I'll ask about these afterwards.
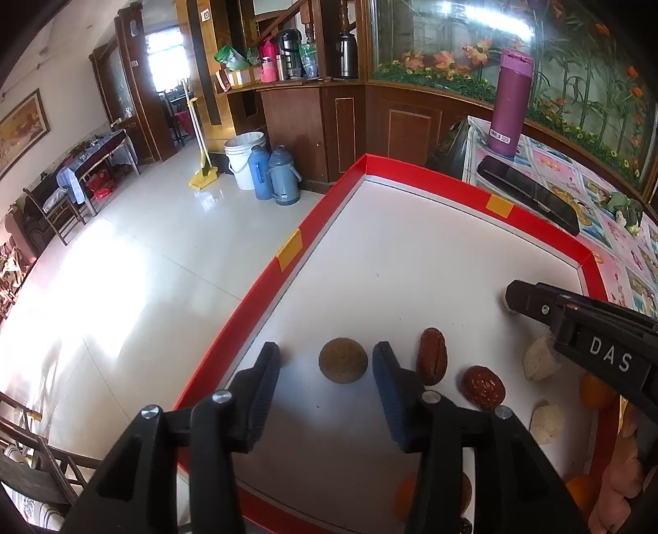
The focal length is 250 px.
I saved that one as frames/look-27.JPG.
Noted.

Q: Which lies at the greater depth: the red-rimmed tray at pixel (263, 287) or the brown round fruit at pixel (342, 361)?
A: red-rimmed tray
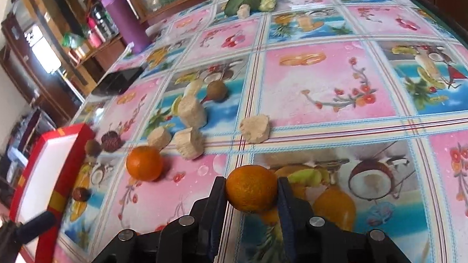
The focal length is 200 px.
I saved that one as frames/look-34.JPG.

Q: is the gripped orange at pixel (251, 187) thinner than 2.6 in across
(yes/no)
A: Yes
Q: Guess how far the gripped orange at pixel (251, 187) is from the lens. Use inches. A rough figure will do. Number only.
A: 4
